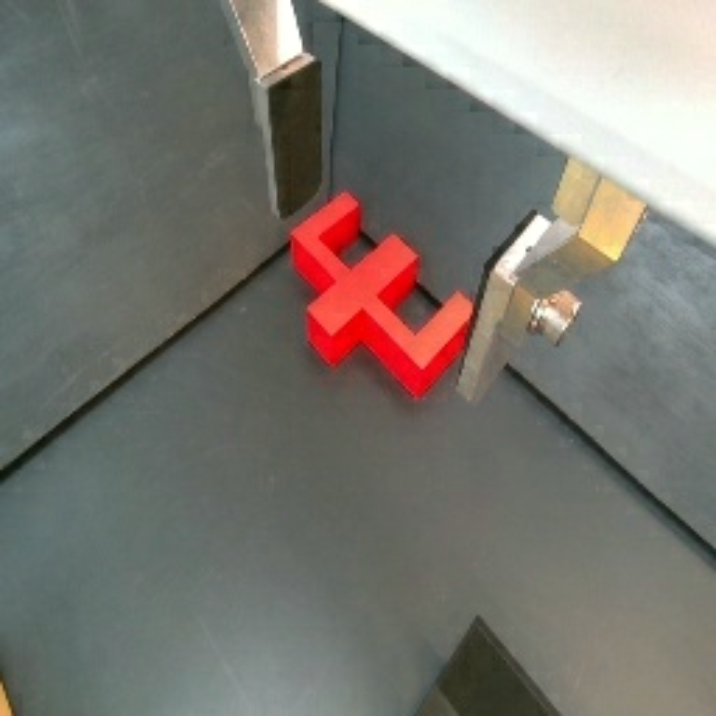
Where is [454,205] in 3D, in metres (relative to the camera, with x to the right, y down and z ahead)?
(0.090, -0.101, 0.377)

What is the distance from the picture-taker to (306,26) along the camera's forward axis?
1.355 ft

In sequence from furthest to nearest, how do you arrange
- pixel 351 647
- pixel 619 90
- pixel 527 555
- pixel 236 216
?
pixel 236 216
pixel 527 555
pixel 351 647
pixel 619 90

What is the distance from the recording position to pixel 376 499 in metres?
0.306

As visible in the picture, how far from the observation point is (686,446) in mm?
292

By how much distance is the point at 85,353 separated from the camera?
328 millimetres

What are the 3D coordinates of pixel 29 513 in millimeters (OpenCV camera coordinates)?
(-220, 78, 298)

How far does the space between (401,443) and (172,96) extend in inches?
10.90

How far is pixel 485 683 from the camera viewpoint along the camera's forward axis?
23.1 centimetres

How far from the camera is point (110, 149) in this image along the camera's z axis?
0.331 m

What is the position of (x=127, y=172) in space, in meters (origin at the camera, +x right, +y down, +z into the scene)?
(-0.173, -0.110, 0.338)

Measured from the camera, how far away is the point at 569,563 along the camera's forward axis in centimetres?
28.6

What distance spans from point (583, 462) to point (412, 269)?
0.176 metres

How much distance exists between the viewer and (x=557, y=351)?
0.333 m

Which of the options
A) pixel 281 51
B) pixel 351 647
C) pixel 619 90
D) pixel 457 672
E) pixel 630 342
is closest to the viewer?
pixel 619 90

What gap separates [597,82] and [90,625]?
12.52 inches

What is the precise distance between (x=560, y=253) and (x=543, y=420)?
0.263m

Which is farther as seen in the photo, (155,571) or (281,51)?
(155,571)

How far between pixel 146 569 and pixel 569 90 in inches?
11.86

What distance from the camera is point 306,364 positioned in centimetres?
35.9

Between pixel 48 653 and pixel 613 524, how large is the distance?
365mm

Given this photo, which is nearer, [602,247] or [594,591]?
[602,247]

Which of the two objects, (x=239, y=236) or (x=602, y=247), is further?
(x=239, y=236)
